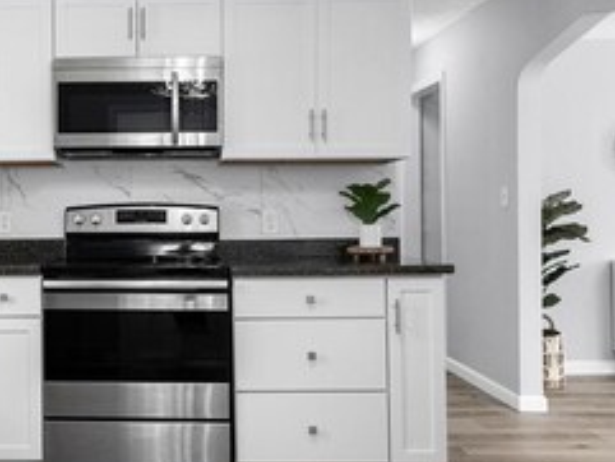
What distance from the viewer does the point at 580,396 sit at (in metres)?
5.21

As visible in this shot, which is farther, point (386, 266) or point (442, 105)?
point (442, 105)

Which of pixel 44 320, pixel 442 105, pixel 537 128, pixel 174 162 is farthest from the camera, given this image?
pixel 442 105

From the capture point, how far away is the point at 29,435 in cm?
307

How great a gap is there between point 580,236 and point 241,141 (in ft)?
9.20

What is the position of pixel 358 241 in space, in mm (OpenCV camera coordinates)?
(217, 49, 3880)

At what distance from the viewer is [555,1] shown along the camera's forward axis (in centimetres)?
437

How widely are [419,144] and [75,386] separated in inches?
168

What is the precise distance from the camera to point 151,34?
11.4 feet

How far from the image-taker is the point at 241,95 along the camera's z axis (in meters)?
3.54

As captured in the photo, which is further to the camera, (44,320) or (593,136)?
(593,136)

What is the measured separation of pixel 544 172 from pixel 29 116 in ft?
12.8

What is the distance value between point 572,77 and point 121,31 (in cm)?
370

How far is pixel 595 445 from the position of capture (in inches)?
164

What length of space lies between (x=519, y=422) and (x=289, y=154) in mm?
2044

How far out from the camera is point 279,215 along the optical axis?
3.89 metres

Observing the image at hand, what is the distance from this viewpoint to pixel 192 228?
3621mm

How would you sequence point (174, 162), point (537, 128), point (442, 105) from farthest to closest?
point (442, 105) > point (537, 128) > point (174, 162)

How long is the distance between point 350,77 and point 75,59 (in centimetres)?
126

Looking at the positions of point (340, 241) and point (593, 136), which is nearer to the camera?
point (340, 241)

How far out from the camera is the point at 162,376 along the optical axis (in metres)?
3.12

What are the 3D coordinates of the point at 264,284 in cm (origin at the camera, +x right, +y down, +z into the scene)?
(-20, 22, 325)

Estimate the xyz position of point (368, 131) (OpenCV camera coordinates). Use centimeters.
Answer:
(25, -46, 367)
